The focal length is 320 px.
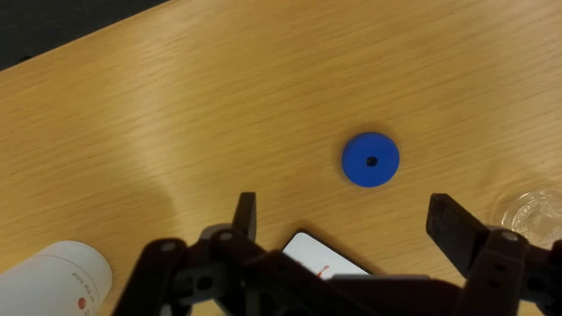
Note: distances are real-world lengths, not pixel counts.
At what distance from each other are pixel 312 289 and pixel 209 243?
0.148ft

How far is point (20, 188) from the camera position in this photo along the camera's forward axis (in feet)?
0.783

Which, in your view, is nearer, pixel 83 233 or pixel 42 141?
pixel 42 141

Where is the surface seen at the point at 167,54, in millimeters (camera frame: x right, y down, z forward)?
(-74, -68, 208)

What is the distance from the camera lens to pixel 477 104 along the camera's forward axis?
21.1 cm

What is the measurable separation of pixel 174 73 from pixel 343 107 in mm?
113

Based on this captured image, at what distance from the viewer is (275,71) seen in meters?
0.209

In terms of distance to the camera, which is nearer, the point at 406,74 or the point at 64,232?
the point at 406,74

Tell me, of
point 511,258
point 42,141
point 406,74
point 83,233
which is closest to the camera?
point 511,258

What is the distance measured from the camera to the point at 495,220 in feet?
0.772

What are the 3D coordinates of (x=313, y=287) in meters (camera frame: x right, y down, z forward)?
(0.008, 0.033, 0.083)

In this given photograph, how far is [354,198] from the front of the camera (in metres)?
0.234

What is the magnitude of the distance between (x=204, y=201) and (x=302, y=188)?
73mm

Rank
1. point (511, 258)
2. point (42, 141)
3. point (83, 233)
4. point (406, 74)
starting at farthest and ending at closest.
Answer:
1. point (83, 233)
2. point (42, 141)
3. point (406, 74)
4. point (511, 258)

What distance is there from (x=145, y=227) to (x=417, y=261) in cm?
21.0

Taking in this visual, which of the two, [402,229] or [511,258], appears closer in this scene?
[511,258]

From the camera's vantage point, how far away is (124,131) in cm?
22.4

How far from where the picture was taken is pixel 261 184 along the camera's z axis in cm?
23.2

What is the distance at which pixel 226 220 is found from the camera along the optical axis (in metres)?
0.242

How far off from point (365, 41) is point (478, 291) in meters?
0.162

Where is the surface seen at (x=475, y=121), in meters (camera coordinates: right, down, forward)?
(0.128, -0.025, 0.214)

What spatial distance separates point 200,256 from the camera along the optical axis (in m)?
0.111

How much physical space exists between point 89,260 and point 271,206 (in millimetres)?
143
